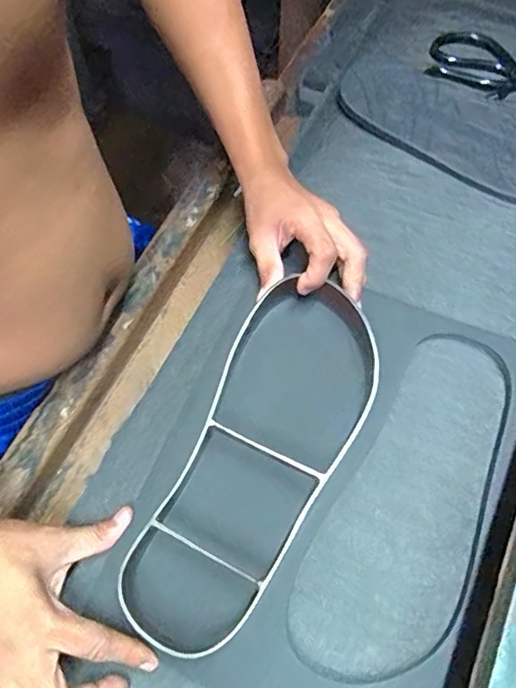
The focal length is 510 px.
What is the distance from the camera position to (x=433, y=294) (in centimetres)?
47.7

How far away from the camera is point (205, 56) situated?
441 millimetres

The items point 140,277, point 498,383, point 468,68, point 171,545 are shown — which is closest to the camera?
point 171,545

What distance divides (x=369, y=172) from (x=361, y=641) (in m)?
0.43

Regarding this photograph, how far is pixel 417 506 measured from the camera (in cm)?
40.3

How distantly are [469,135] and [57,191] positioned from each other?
42.1 centimetres

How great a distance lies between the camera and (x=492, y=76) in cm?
57.5

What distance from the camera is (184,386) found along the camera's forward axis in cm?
44.5

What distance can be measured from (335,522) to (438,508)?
81mm

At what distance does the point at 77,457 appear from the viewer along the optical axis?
485 mm

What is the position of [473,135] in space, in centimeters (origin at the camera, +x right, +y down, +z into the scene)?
(22.4, -21.7, 53.3)

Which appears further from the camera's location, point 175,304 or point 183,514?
point 175,304

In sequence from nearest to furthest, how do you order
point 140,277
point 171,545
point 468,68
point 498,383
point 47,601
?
point 47,601, point 171,545, point 498,383, point 140,277, point 468,68

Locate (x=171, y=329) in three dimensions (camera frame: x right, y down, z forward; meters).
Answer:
(-0.090, -0.015, 0.534)

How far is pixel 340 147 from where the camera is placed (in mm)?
549

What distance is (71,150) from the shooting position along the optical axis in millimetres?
330

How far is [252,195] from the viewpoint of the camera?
1.519 ft

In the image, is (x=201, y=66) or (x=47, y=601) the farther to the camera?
(x=201, y=66)

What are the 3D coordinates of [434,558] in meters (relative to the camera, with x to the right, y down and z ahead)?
(0.134, 0.162, 0.388)

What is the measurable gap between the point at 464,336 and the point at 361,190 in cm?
18.5

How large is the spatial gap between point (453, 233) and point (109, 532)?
41.2cm

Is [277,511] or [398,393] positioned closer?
[277,511]

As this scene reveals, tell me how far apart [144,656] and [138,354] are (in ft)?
0.90
